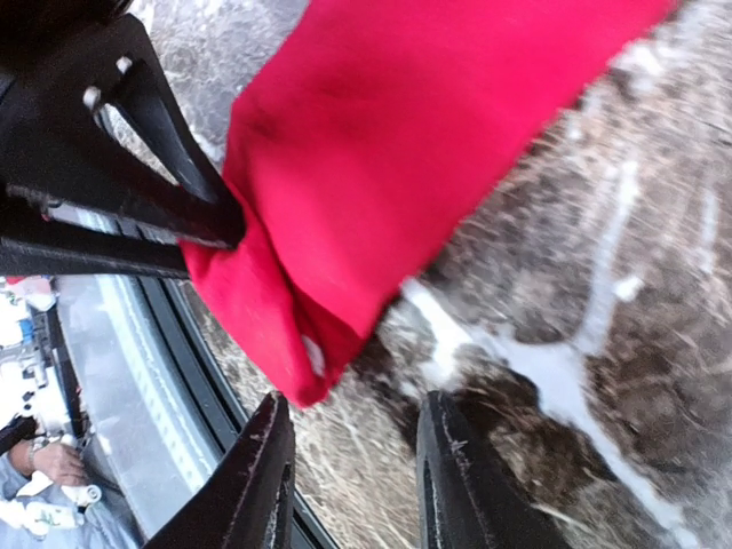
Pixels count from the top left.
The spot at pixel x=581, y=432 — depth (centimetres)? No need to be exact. The spot at pixel x=581, y=432 is at a depth of 7 cm.
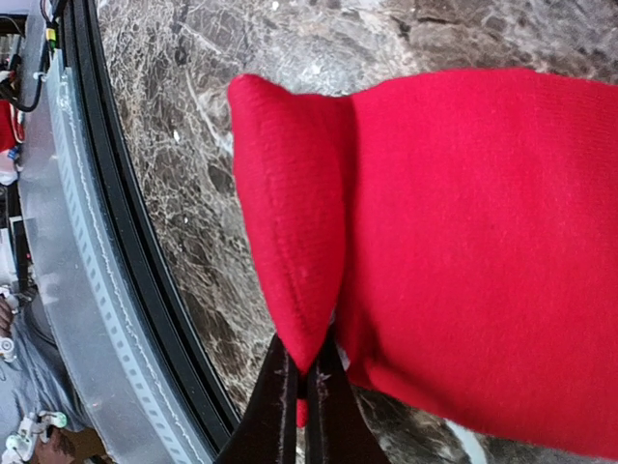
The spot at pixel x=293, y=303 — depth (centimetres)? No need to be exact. The spot at pixel x=293, y=303 is at a depth of 7 cm.
